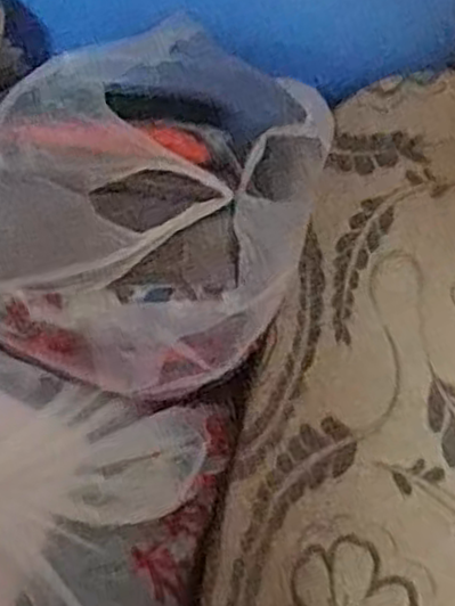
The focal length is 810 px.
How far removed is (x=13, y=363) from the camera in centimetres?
82.9

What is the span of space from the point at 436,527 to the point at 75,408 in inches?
14.83

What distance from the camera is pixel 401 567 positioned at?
0.604 meters

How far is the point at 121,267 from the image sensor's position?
2.786 ft

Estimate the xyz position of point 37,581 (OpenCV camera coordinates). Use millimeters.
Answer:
(-182, 263, 792)

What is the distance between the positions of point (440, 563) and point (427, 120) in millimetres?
371

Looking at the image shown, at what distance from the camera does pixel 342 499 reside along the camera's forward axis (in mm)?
651

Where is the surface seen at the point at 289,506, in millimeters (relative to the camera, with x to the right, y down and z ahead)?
(48, 163, 693)

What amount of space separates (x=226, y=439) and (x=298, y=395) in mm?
131

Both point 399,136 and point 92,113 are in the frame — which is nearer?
point 399,136

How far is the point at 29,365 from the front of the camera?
83.1 cm

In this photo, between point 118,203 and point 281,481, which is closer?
point 281,481

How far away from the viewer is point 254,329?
2.750 ft

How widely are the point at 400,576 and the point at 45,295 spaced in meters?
0.425

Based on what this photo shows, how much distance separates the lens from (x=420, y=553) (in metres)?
0.604

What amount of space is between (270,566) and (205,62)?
0.492m

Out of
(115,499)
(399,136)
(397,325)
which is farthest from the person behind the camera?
(115,499)

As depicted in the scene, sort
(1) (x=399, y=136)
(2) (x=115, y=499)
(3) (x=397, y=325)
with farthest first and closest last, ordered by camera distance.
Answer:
(2) (x=115, y=499) > (1) (x=399, y=136) > (3) (x=397, y=325)

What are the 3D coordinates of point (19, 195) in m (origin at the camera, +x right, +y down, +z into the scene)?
(-0.219, -0.113, 0.837)

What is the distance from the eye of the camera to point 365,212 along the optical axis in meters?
0.737

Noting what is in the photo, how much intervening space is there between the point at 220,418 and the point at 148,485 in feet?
0.316

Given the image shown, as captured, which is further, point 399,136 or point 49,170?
point 49,170

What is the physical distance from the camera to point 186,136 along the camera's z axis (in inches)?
34.50
